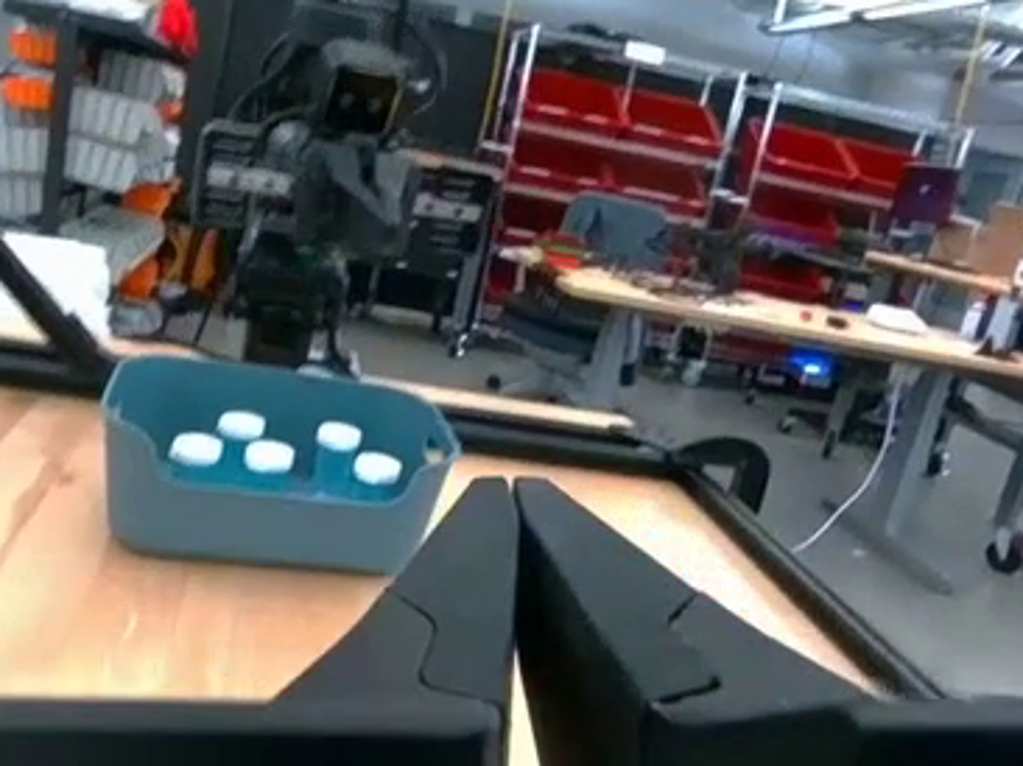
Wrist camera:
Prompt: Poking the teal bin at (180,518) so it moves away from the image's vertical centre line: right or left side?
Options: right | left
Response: right

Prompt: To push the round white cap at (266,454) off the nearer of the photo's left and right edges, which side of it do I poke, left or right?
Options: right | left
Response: right

